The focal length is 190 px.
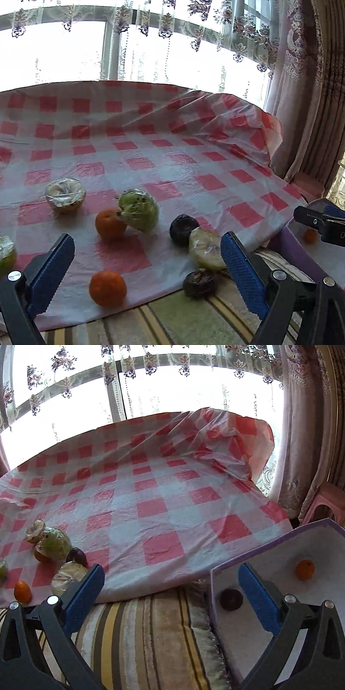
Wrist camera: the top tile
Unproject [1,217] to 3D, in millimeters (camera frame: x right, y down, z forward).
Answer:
(-266, 68, 211)

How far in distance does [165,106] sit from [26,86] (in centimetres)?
50.0

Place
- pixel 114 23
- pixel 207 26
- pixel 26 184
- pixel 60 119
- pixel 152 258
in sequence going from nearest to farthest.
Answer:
1. pixel 152 258
2. pixel 26 184
3. pixel 60 119
4. pixel 114 23
5. pixel 207 26

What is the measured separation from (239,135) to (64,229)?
55.3 cm

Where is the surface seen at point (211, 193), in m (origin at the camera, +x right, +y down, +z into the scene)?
(0.077, 0.040, 0.377)

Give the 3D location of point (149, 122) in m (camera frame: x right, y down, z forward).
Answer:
(-0.078, -0.177, 0.667)

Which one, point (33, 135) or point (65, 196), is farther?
point (33, 135)

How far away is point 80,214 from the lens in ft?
0.865

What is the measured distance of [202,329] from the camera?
0.425 ft

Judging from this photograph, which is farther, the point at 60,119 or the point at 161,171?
the point at 60,119

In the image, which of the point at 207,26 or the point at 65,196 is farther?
the point at 207,26

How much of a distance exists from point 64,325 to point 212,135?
649 millimetres

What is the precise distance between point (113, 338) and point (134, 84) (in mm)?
723

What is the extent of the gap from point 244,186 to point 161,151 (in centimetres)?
23.2

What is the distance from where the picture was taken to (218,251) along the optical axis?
214 mm

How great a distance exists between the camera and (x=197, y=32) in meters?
0.732

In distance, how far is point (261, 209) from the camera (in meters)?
0.357

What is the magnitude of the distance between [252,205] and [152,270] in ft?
0.803

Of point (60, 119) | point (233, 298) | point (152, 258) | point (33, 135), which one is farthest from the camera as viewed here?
point (60, 119)

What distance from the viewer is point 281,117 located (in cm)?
106.7

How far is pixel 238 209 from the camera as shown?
344mm

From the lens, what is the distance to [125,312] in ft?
0.500

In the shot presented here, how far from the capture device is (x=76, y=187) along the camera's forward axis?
268mm
